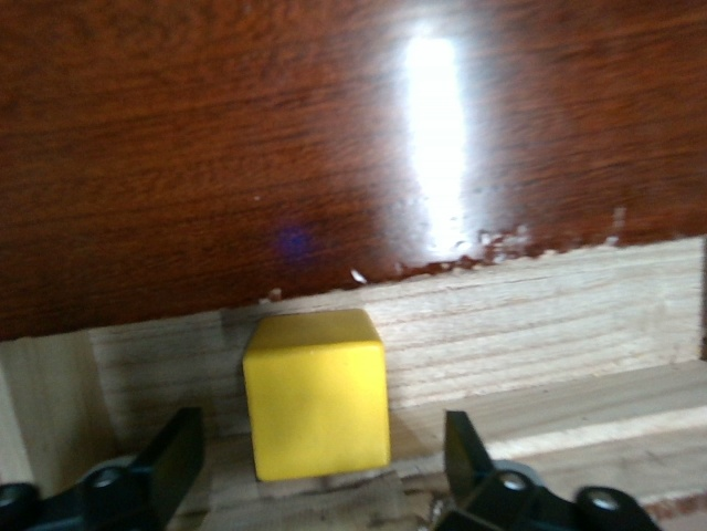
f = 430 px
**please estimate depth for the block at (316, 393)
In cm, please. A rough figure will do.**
About 15 cm.

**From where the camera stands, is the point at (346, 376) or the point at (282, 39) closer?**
The point at (282, 39).

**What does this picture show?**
A yellow block sits in a pale wooden recess below a glossy reddish-brown wood surface, with two black gripper fingers at the bottom edge.

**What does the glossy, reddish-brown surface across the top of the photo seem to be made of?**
It seems to be made of varnished or laminated wood.

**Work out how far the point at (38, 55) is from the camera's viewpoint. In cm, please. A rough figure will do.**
About 9 cm.

